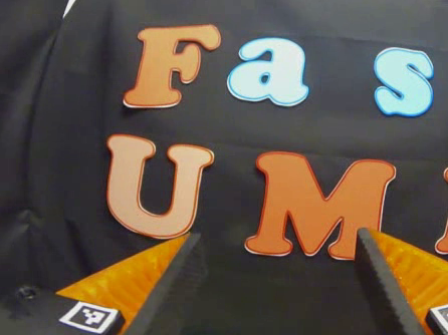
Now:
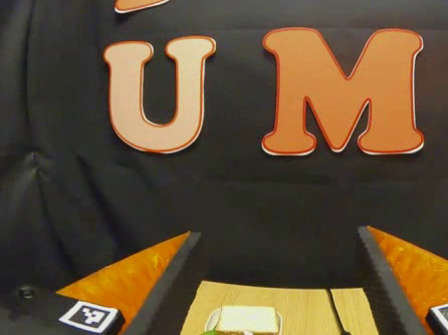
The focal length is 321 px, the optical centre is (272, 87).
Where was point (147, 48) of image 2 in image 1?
[149, 146]
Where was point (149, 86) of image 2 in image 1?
[147, 180]
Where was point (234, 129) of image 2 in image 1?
[221, 228]
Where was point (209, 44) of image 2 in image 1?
[208, 156]
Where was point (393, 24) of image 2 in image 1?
[372, 154]
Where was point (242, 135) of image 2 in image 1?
[228, 233]
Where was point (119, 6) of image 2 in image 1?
[127, 100]
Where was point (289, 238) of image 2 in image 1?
[257, 321]
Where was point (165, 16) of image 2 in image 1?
[169, 119]
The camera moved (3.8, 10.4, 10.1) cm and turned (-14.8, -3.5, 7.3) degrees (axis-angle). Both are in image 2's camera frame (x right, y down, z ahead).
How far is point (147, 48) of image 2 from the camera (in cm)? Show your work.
Same point in image 1: (149, 146)
Lens distortion: too large to triangulate
Depth by eye ≈ 72.0 cm
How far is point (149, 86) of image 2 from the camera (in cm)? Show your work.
Same point in image 1: (147, 180)
Lens distortion: too large to triangulate
Depth by eye ≈ 72.0 cm
